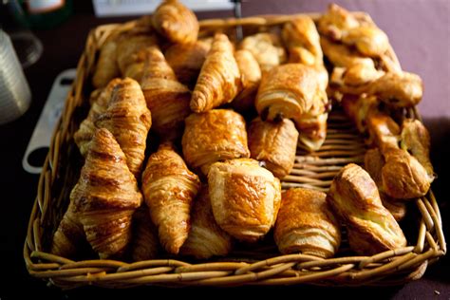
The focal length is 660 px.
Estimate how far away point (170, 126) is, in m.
0.67
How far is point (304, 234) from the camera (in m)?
0.59
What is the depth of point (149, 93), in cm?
66.0
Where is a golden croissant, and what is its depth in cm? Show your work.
Pixel: (170, 196)
Edge pixels: (164, 144), (176, 253)
Size in the image = sqrt((176 - 164)^2 + (253 - 144)^2) = 110 px
True size: about 10.0 cm
Distance = focal length * true size / size in the image = 660 * 10.0 / 110 = 60.0 cm
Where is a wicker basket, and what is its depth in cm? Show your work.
Pixel: (243, 257)
Edge pixels: (38, 186), (442, 234)
Size in the image = sqrt((442 - 38)^2 + (234 - 186)^2) = 407 px
True size: about 36.5 cm
Distance = focal length * true size / size in the image = 660 * 36.5 / 407 = 59.2 cm
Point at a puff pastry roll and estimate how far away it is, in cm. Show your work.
Pixel: (105, 196)
Edge pixels: (103, 128), (107, 257)
Size in the image = sqrt((107 - 103)^2 + (257 - 128)^2) = 129 px
True size: about 11.5 cm
Distance = focal length * true size / size in the image = 660 * 11.5 / 129 = 58.8 cm
